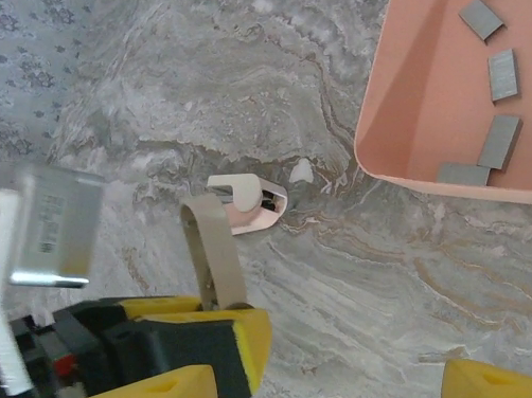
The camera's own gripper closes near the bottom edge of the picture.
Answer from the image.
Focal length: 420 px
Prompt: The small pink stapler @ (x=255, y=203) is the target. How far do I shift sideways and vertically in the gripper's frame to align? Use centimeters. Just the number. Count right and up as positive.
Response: -4, -3

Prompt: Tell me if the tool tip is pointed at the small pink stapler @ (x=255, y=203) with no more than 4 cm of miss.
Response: No

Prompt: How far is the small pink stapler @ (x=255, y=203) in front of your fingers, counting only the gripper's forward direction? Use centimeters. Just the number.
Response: 17

